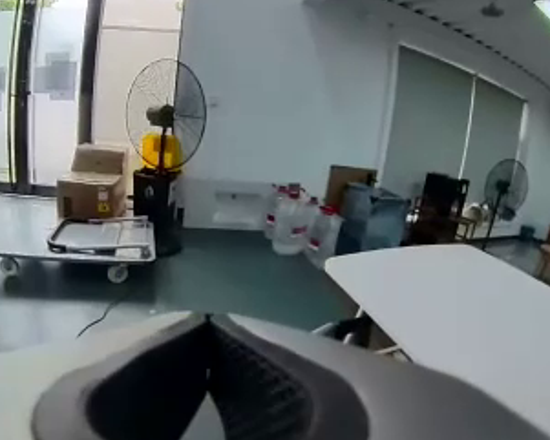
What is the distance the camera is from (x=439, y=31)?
2966mm

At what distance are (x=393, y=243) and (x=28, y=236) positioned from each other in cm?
335.2

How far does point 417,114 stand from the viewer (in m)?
3.394

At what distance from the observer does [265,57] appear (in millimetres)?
2455

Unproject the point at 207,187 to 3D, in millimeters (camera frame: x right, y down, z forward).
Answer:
(-644, -312, 2588)

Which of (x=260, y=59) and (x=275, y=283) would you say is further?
(x=260, y=59)

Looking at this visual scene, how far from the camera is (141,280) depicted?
164.9 centimetres

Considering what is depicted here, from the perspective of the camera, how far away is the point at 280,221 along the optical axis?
2.424 metres

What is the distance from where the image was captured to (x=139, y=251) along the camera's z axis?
159.3 cm

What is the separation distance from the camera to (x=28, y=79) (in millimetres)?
1958

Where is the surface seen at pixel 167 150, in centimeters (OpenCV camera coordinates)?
(-94.6, -61.1, 226.3)

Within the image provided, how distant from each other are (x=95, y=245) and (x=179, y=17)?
2467 mm

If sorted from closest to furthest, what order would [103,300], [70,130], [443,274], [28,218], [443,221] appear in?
1. [443,274]
2. [103,300]
3. [28,218]
4. [70,130]
5. [443,221]

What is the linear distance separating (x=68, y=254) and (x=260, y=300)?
4.001ft

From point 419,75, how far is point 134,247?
3.821m

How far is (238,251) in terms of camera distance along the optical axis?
2.367 metres

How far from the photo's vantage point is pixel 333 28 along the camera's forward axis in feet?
8.445

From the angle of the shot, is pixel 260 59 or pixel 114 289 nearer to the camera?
pixel 114 289

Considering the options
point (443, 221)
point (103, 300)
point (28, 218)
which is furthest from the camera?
point (443, 221)

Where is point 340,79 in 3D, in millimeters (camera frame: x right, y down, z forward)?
(764, -1490, 2794)

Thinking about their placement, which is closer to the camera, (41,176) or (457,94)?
(41,176)

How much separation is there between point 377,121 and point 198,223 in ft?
7.694

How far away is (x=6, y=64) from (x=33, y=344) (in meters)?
3.028
